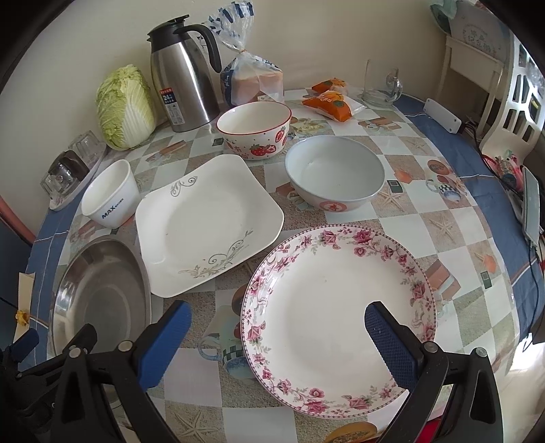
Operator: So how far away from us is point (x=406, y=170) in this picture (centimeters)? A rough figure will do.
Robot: ~27 cm
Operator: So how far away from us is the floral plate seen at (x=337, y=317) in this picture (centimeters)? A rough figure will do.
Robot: ~18 cm
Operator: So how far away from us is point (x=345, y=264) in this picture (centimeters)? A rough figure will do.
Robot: ~20 cm
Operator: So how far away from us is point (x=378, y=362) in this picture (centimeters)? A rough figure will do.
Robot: ~15 cm
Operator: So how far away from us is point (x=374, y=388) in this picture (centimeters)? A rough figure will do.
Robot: ~13 cm
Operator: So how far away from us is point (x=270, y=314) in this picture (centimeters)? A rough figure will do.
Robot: ~18 cm
